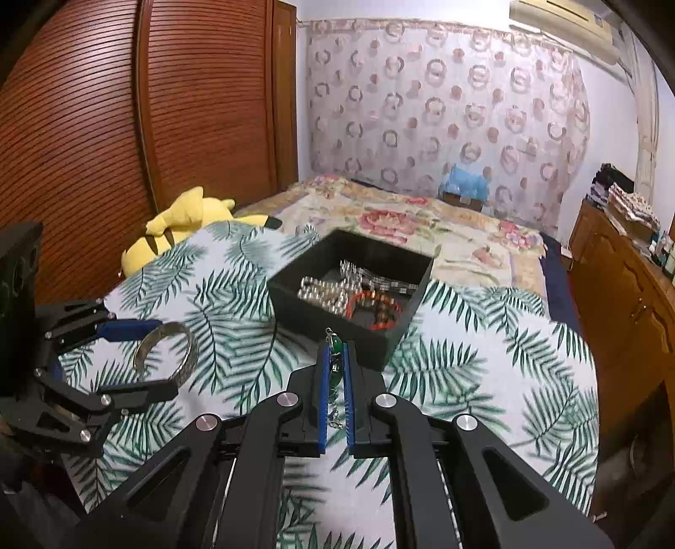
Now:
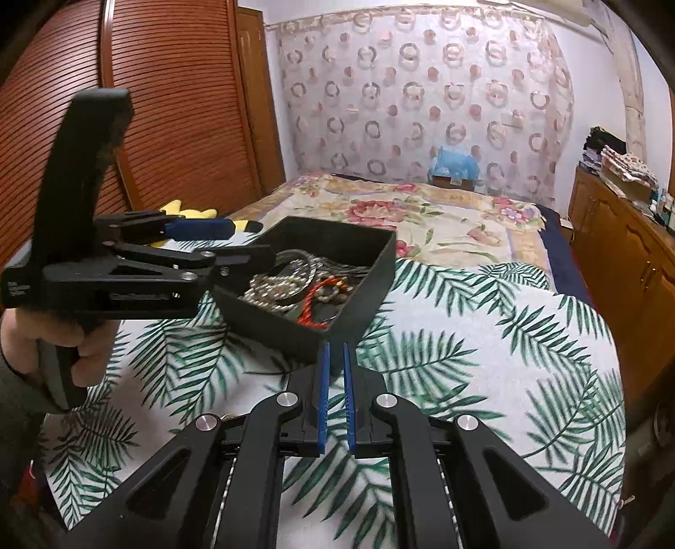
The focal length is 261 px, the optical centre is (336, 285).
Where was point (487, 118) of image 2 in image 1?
[502, 142]
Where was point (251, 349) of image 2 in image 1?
[303, 345]
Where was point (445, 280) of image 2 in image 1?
[464, 301]
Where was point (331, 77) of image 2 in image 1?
[356, 82]
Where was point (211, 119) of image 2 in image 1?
[238, 109]
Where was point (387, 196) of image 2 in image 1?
[399, 207]
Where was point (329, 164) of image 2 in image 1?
[342, 166]
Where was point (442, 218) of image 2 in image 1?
[451, 235]
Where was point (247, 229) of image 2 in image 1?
[267, 225]
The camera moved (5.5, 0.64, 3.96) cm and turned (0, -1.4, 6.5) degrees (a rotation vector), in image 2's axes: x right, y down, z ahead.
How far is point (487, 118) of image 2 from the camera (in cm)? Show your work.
In image 1: (502, 142)
Lens distortion: too large to triangulate
Estimated depth ~ 133.1 cm
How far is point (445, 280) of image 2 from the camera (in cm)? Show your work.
In image 1: (464, 301)
Lens distortion: too large to triangulate
Estimated depth ~ 25.6 cm
